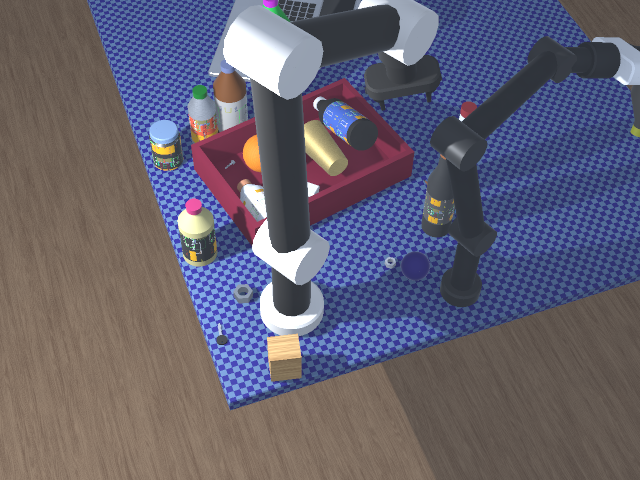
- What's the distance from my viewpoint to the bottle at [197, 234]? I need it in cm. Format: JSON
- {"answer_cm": 185}
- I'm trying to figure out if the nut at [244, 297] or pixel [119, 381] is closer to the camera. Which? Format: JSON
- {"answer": "nut at [244, 297]"}
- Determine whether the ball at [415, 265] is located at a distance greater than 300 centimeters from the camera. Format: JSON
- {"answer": false}
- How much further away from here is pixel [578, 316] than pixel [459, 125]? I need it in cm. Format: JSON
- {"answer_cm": 124}
